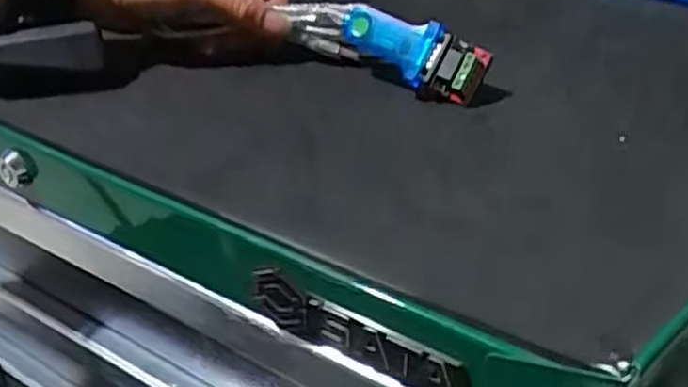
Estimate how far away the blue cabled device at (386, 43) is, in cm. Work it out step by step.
Endpoints: (273, 6), (476, 93)
True size ≈ 12.7 cm
Size in the image = √((476 - 273)² + (93 - 6)²) = 221 px
Focal length ≈ 730 px
Depth = focal length · true size / size in the image = 730 · 12.7 / 221 = 42.0 cm
